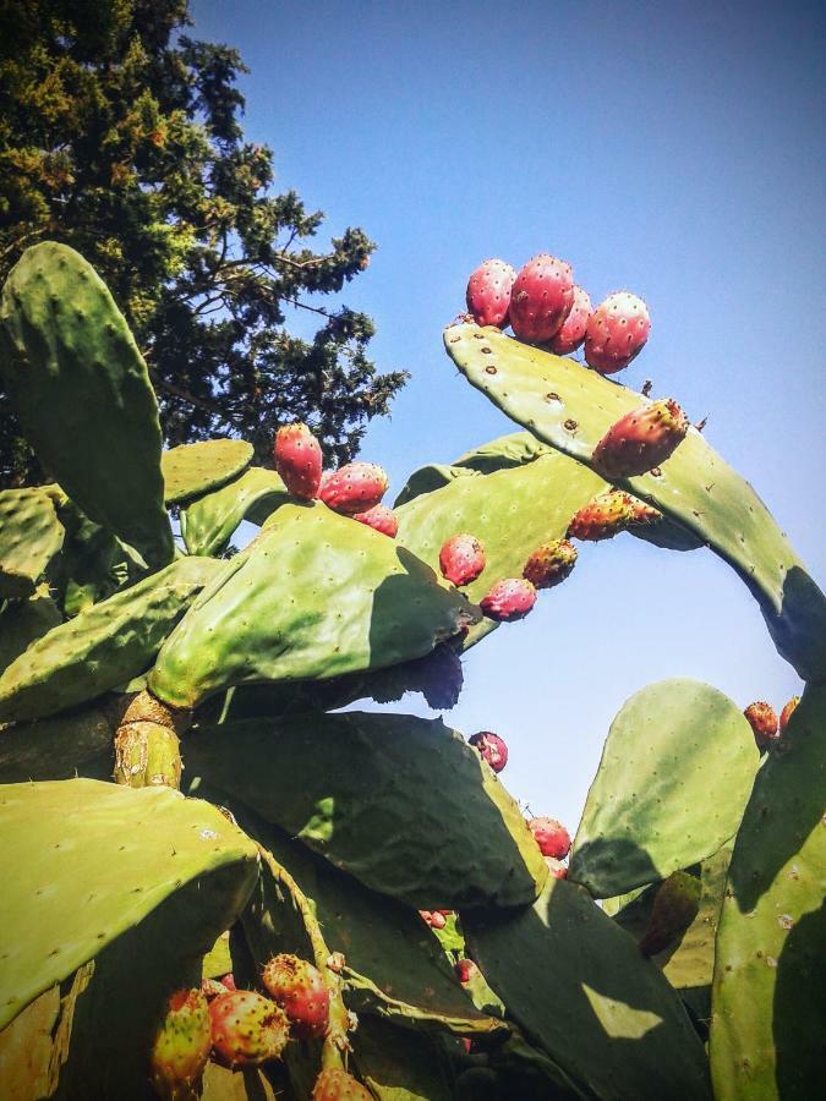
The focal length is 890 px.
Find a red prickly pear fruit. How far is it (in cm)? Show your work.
Pixel: (640, 441)
Edge pixels: (596, 471), (682, 411)
Size in pixels = sqrt((682 - 596)**2 + (471 - 411)**2) = 105 px
Physical size ~ 7.2 cm
Distance = focal length * physical size / size in pixels = 890 * 7.2 / 105 = 61.0 cm
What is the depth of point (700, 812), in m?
0.881
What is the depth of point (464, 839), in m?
0.774
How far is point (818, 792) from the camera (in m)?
0.649
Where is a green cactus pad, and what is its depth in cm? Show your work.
Pixel: (383, 800)
Edge pixels: (200, 732), (545, 869)
Size in pixels = sqrt((545 - 200)**2 + (869 - 732)**2) = 371 px
Physical size ~ 32.0 cm
Distance = focal length * physical size / size in pixels = 890 * 32.0 / 371 = 76.8 cm
